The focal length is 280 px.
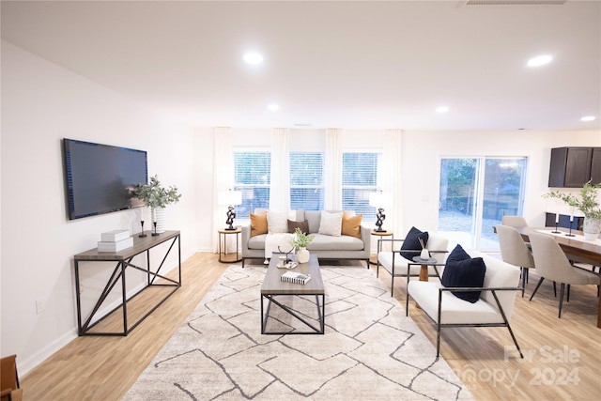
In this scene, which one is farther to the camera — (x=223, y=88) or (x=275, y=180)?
(x=275, y=180)

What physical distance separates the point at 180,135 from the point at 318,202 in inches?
116

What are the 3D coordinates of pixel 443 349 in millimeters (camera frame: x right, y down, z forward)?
(1299, 1354, 2572)

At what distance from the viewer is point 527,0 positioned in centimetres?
153

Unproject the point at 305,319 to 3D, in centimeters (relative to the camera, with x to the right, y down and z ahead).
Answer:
(6, 128, 304)

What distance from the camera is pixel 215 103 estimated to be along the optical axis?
3779 mm

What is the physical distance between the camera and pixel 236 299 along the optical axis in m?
3.58

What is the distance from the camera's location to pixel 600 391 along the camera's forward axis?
2094mm

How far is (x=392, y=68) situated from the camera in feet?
8.18

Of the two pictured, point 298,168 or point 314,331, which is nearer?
point 314,331

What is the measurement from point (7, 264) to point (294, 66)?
2.71 meters

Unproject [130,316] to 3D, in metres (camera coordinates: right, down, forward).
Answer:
(-1.88, 1.29, 3.14)

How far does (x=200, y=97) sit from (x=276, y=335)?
2863 mm

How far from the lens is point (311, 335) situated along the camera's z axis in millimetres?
2754

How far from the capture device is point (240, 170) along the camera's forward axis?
5.88 meters

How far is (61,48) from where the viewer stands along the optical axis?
2.18 m

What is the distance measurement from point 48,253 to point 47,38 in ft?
5.57

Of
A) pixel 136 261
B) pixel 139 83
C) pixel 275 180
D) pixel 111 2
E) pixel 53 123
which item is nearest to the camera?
pixel 111 2

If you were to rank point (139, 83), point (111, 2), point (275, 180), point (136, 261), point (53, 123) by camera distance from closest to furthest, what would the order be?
point (111, 2) → point (53, 123) → point (139, 83) → point (136, 261) → point (275, 180)

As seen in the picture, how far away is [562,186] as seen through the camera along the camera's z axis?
215 inches

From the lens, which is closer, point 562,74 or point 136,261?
point 562,74

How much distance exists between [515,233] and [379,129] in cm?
293

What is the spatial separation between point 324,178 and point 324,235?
1280mm
